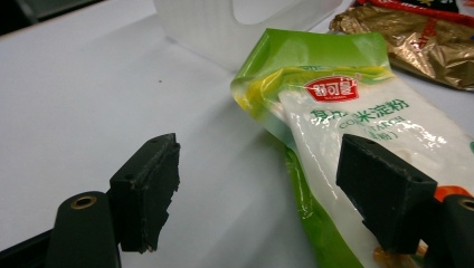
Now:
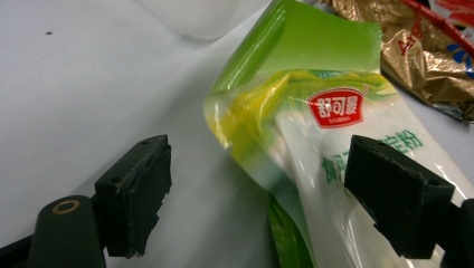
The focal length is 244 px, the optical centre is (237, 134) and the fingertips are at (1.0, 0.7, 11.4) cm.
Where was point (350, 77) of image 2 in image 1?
[339, 69]
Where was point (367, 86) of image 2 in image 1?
[359, 74]
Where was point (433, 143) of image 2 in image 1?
[422, 104]
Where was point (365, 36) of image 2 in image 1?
[356, 41]
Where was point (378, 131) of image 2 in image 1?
[371, 103]
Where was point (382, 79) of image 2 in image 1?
[381, 70]
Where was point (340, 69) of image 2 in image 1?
[331, 65]
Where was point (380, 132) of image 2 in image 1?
[373, 103]
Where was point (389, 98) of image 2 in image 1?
[385, 81]
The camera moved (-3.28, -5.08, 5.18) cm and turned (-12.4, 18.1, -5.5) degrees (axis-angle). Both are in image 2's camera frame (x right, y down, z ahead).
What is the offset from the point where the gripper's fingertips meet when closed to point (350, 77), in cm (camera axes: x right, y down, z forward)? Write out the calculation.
Same point in image 1: (339, 69)
Lens distortion: small
Without the rotation = (339, 69) rotated by (12.4, -18.1, 5.5) degrees = (269, 23)
Shift in x = 269 - 350 = -81 px
Pixels from centre = 269 - 237 = 32 px
Depth = (focal length * move right - pixels from centre * move ahead) / shift = (244 * (-3.28) - 32 * 5.18) / (-81) = (-800.32 - 165.76) / (-81) = -966.08 / (-81) = 11.9 cm
Right of the camera = (x - centre x) * depth / focal length = (350 - 237) * 11.9 / 244 = 5.5 cm
Down from the camera = (y - centre y) * depth / focal length = (77 - 134) * 11.9 / 244 = -2.8 cm
From the fingertips = (right, down, depth) - fingertips = (5.5, -2.8, 11.9) - (1.0, 0.7, 11.4) = (4.5, -3.5, 0.5) cm
If I closed now, would that point be between the fingertips? no
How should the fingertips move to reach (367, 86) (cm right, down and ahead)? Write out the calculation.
Same point in image 1: (359, 74)
Lens distortion: small
Without the rotation = (359, 74) rotated by (12.4, -18.1, 5.5) degrees = (286, 32)
Shift in x = 286 - 367 = -81 px
Pixels from centre = 286 - 237 = 49 px
Depth = (focal length * move right - pixels from centre * move ahead) / shift = (244 * (-3.28) - 49 * 5.18) / (-81) = (-800.32 - 253.82) / (-81) = -1054.14 / (-81) = 13.0 cm
Right of the camera = (x - centre x) * depth / focal length = (367 - 237) * 13.0 / 244 = 6.9 cm
Down from the camera = (y - centre y) * depth / focal length = (86 - 134) * 13.0 / 244 = -2.6 cm
From the fingertips = (right, down, depth) - fingertips = (6.9, -2.6, 13.0) - (1.0, 0.7, 11.4) = (5.9, -3.3, 1.6) cm
If I closed now, would that point be between the fingertips? no
